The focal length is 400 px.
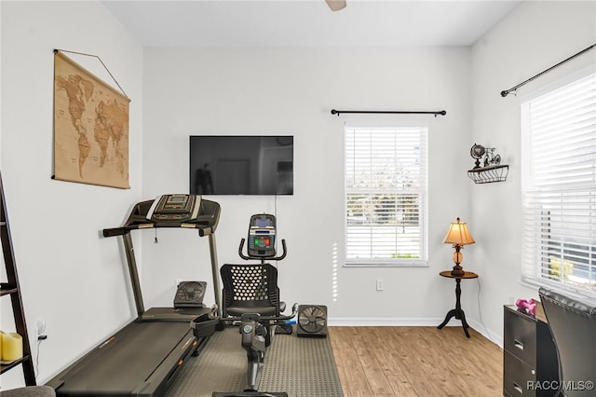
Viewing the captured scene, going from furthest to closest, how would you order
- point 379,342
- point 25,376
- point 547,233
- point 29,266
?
point 379,342 > point 547,233 > point 29,266 > point 25,376

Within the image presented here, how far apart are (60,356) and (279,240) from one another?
7.28ft

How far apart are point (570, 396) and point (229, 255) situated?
329 centimetres

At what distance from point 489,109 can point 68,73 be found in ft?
12.4

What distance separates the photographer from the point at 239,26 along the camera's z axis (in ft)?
12.9

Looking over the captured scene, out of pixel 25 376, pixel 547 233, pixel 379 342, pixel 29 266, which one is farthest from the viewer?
pixel 379 342

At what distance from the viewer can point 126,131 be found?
3.97 meters

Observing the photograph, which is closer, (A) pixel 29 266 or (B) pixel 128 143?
(A) pixel 29 266

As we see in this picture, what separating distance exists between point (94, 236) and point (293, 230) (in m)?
1.95

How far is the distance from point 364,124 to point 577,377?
10.6ft

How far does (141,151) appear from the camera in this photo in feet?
14.3

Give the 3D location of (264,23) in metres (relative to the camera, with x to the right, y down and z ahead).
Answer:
(-0.32, -1.68, 3.85)

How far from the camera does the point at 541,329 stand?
241 cm

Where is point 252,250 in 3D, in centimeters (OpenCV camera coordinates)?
(-38, 44, 341)

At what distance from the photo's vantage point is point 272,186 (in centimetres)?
430

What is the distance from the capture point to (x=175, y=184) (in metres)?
4.38

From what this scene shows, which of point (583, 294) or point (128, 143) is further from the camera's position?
point (128, 143)

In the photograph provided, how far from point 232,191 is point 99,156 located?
1.37 meters

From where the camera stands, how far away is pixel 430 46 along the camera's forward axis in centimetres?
439

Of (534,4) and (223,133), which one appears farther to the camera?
(223,133)

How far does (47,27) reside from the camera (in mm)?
2758

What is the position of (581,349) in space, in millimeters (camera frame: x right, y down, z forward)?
(1108, 588, 1567)

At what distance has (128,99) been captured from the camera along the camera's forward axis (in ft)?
13.1
